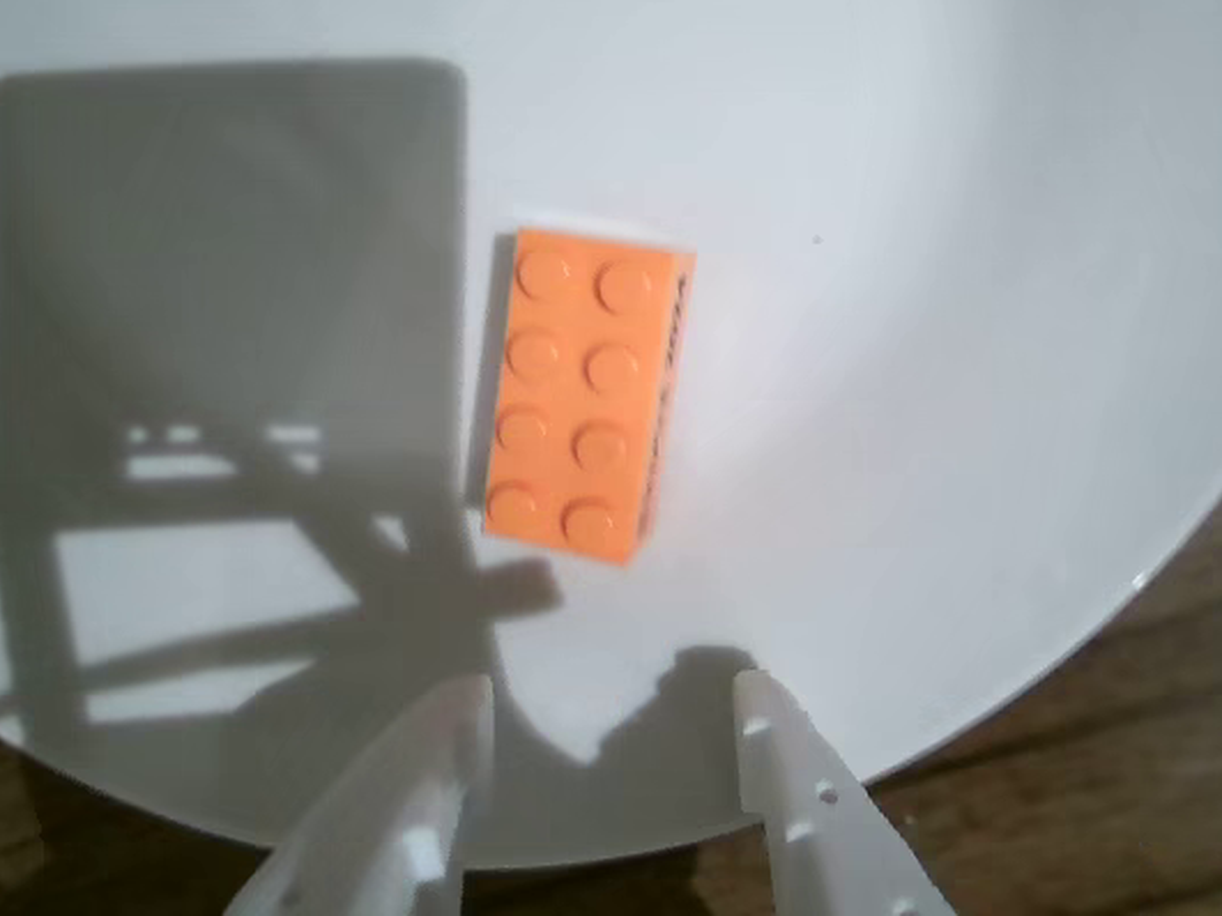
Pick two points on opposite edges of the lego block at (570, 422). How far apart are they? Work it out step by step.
True size ≈ 3.7 cm
Edge pixels: (550, 547), (601, 238)
Apparent size = √((601 − 550)² + (547 − 238)²) = 313 px
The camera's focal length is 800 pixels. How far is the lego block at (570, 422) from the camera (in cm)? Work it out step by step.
Depth = focal length × true size / apparent size = 800 × 3.7 / 313 = 9.5 cm
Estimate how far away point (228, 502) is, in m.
0.104
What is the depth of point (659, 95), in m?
0.103
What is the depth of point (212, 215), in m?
0.107
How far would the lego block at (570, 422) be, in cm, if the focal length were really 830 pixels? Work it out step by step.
Depth = focal length × true size / apparent size = 830 × 3.7 / 313 = 9.8 cm
